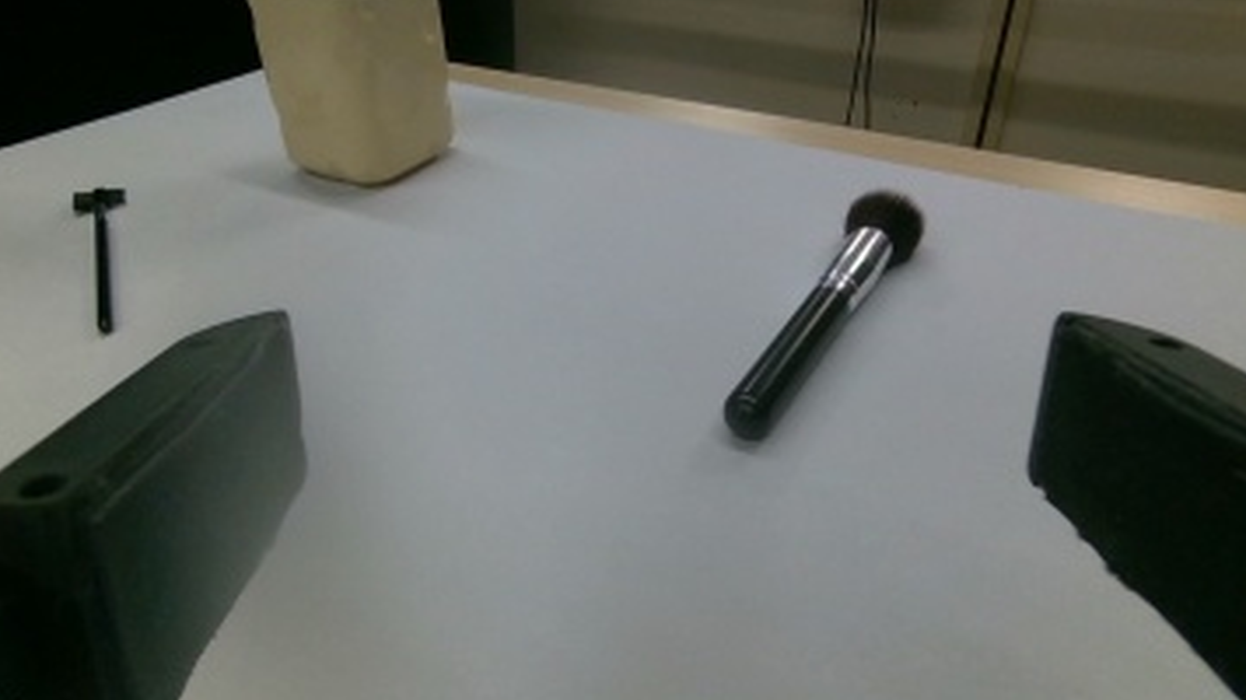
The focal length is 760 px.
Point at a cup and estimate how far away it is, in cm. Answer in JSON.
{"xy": [348, 33], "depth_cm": 38.4}
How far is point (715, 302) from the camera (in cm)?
32.0
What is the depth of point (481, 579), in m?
0.208
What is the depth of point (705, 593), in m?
0.201
